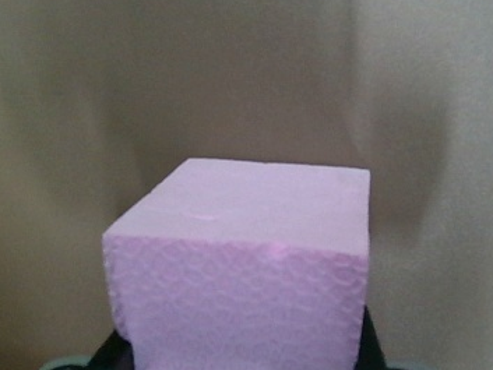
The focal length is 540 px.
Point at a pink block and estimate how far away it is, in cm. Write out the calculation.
Location: (238, 264)
Edge pixels: (111, 306), (361, 322)
Size in pixels = sqrt((361 - 111)^2 + (322 - 306)^2) = 251 px
Actual size ≈ 5.7 cm
Depth = focal length * actual size / size in pixels = 540 * 5.7 / 251 = 12.3 cm
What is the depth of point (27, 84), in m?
0.183
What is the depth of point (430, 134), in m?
0.168
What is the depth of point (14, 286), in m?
0.203
